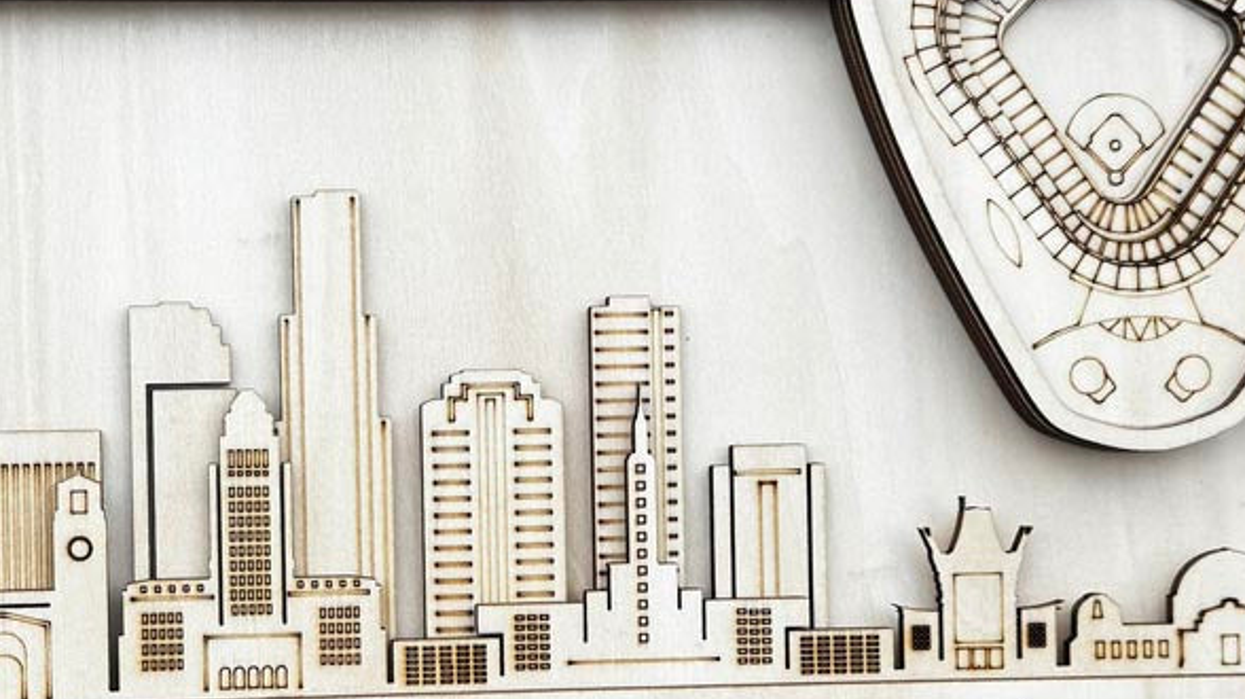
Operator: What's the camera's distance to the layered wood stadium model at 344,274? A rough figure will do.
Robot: 50 cm.
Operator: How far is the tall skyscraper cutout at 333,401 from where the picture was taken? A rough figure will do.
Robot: 50 cm.
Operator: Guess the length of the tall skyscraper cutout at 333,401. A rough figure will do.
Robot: 7 cm.
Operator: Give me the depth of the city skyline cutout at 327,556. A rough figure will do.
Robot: 50 cm.
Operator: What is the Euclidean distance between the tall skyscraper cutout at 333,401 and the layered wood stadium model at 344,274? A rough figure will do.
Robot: 2 cm.
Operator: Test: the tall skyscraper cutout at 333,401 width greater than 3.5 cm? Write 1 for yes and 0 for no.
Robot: 0
